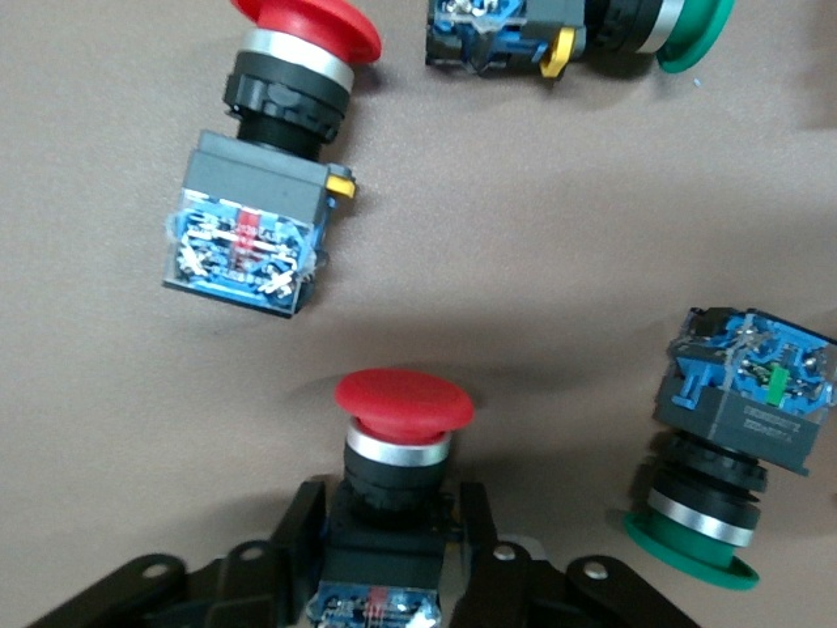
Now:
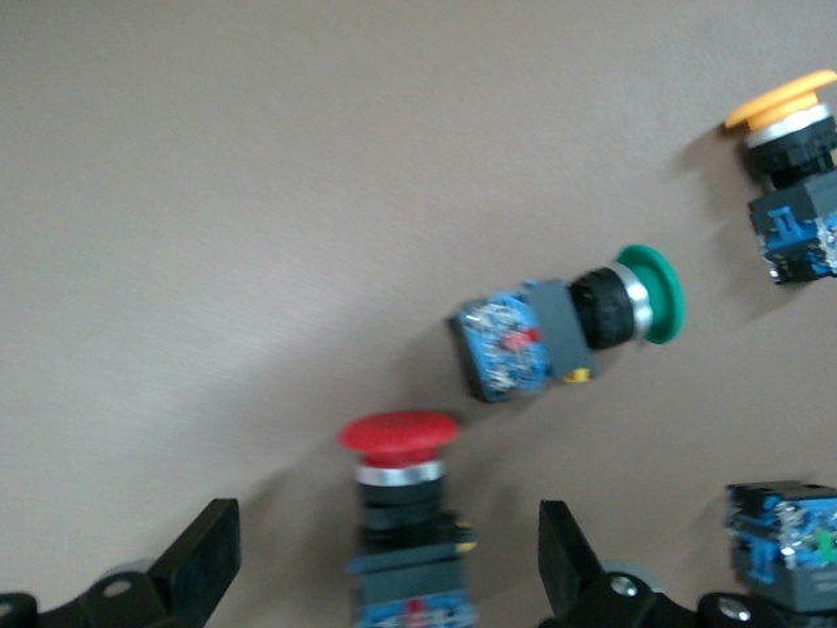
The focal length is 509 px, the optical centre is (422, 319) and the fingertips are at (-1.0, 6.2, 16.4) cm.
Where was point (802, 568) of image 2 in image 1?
[738, 394]
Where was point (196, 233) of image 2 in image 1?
out of view
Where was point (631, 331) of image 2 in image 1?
[644, 24]
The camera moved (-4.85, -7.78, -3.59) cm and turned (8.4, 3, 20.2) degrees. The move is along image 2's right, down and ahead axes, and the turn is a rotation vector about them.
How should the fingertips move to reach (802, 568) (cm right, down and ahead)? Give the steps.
Same point in image 1: (738, 394)
Lens distortion: small
Corrected for the turn = (738, 394) rotated by (-8.4, -3, -20.2) degrees = (726, 358)
Parallax in y = 358 - 568 = -210 px
Pixels from centre = 358 - 319 = 39 px
Depth = (focal length * move down - pixels from centre * move ahead) / parallax = (509 * (-7.78) - 39 * (-3.59)) / (-210) = (-3960.02 - (-140.01)) / (-210) = -3820.01 / (-210) = 18.2 cm
Right of the camera = (x - centre x) * depth / focal length = (802 - 422) * 18.2 / 509 = 13.6 cm
Down from the camera = (y - centre y) * depth / focal length = (568 - 319) * 18.2 / 509 = 8.9 cm
Offset = (right, down, depth) - fingertips = (13.6, 8.9, 18.2) - (-1.0, 6.2, 16.4) = (14.6, 2.7, 1.8) cm
If I closed now, would that point be between the fingertips? no
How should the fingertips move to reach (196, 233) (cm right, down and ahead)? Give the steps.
Same point in image 1: out of view, so can't triangulate
Estimated depth: about 18.4 cm
Right of the camera = (x - centre x) * depth / focal length = (196 - 422) * 18.4 / 509 = -8.2 cm
Down from the camera = (y - centre y) * depth / focal length = (233 - 319) * 18.4 / 509 = -3.1 cm
Offset = (right, down, depth) - fingertips = (-8.2, -3.1, 18.4) - (-1.0, 6.2, 16.4) = (-7.2, -9.3, 2.0) cm
If I closed now, would that point be between the fingertips? no
